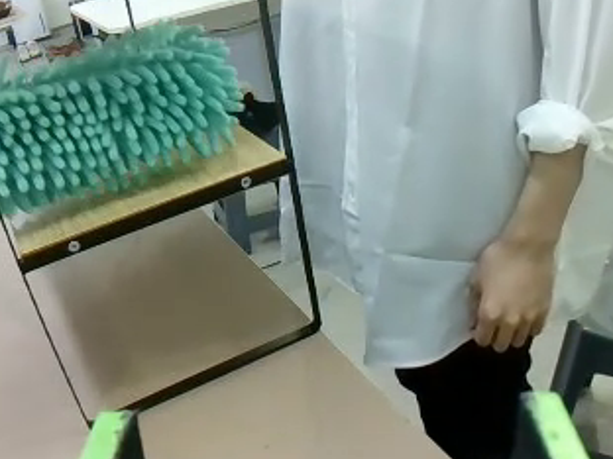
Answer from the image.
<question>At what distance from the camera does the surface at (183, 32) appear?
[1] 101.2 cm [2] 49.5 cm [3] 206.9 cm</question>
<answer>2</answer>
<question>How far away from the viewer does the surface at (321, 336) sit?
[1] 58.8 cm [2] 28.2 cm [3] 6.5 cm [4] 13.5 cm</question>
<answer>1</answer>
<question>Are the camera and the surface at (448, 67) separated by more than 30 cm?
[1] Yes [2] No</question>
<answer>1</answer>
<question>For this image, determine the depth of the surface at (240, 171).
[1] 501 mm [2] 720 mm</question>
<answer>1</answer>
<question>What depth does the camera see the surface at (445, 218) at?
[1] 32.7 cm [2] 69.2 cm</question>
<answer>2</answer>
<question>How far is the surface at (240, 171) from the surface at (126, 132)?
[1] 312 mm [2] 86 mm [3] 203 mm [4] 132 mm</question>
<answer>2</answer>
